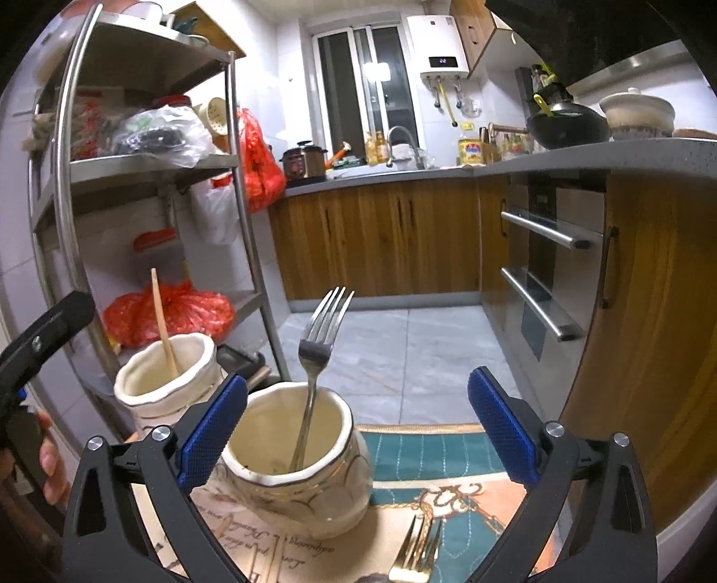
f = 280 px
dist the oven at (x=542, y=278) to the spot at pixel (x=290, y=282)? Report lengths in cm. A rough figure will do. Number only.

144

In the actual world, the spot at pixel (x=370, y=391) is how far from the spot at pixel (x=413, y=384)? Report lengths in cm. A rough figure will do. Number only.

17

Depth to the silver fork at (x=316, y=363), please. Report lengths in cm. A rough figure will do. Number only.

16

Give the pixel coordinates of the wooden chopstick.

(x=162, y=323)

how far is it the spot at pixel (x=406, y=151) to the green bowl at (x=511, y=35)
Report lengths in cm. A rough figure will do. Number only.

green bowl not found

